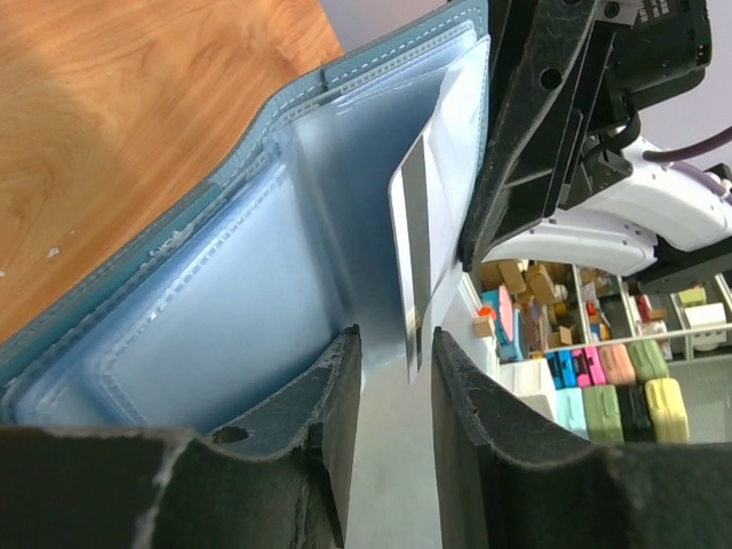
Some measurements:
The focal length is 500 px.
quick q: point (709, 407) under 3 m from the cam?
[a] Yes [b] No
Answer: b
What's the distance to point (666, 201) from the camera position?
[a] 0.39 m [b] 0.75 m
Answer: a
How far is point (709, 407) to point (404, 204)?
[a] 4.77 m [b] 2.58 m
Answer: a
